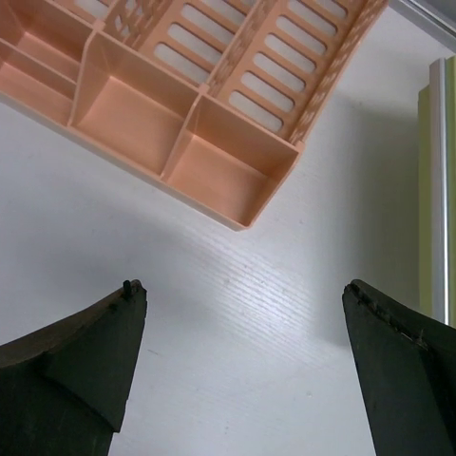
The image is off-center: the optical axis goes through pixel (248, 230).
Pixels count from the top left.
Question: State the position of the silver strip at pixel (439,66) relative to the fingertips of the gripper as x, y, z values in mm, with the camera axes being x right, y down, z forward.
Answer: (136, -139, 112)

